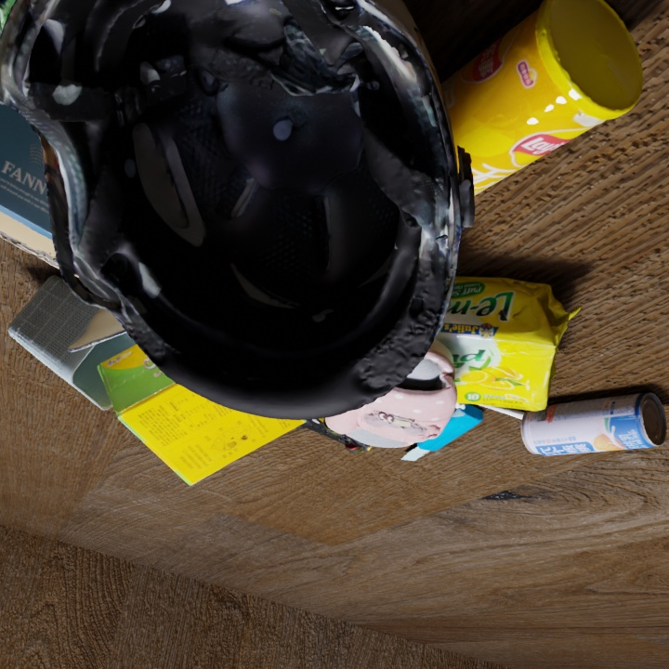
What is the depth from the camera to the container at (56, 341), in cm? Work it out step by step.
Edge pixels: (9, 324), (113, 406)
Real span across the view ≈ 13.7 cm
Apparent span = √((113 - 9)² + (406 - 324)²) = 132 px
Focal length ≈ 850 px
Distance = focal length × real span / apparent span = 850 × 13.7 / 132 = 88.2 cm
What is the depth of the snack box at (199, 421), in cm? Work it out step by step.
Edge pixels: (99, 366), (269, 442)
Real span across the view ≈ 19.8 cm
Apparent span = √((269 - 99)² + (442 - 366)²) = 186 px
Distance = focal length × real span / apparent span = 850 × 19.8 / 186 = 90.5 cm
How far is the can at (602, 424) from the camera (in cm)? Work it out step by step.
Edge pixels: (521, 431), (666, 418)
Real span across the view ≈ 14.9 cm
Apparent span = √((666 - 521)² + (431 - 418)²) = 146 px
Distance = focal length × real span / apparent span = 850 × 14.9 / 146 = 86.7 cm
